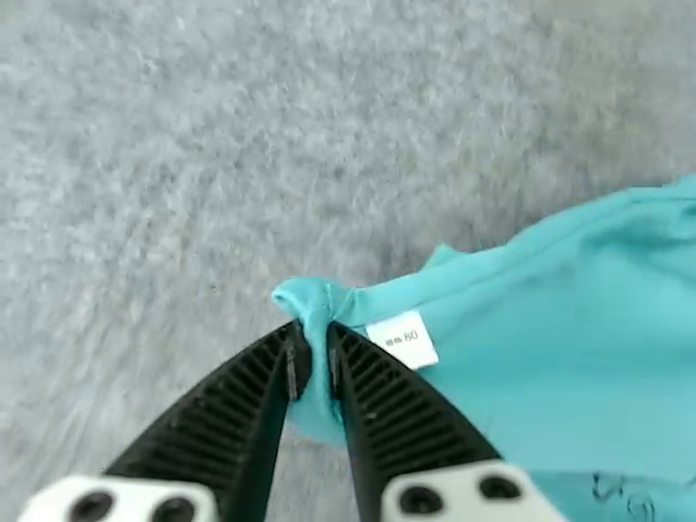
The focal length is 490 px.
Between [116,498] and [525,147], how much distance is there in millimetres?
160

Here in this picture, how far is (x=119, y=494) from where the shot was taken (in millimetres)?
72

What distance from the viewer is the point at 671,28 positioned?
0.572 ft

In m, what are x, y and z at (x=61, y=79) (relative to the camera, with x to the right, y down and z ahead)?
(-0.091, -0.058, 0.156)

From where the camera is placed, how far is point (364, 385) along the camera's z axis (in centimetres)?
10.5

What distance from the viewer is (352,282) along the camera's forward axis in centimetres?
17.5

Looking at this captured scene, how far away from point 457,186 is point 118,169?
115 millimetres

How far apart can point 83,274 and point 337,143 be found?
0.315ft

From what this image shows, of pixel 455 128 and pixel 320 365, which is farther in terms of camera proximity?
pixel 455 128

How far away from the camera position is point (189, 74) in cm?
16.0

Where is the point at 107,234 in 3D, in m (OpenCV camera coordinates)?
(-0.080, -0.009, 0.164)

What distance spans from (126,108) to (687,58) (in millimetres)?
194

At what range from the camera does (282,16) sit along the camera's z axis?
161mm

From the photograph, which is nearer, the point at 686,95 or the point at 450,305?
the point at 450,305

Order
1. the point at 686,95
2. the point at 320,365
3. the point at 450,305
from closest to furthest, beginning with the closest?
the point at 320,365, the point at 450,305, the point at 686,95

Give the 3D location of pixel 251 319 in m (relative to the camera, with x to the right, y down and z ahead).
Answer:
(-0.034, 0.021, 0.173)

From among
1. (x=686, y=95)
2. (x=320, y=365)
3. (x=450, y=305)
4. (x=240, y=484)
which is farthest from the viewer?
(x=686, y=95)

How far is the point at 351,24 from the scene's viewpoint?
16.4 cm

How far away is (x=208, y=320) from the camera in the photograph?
172mm

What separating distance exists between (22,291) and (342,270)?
107mm

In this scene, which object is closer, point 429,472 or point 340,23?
point 429,472

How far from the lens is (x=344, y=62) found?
16.5 cm

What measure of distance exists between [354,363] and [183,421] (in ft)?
0.131
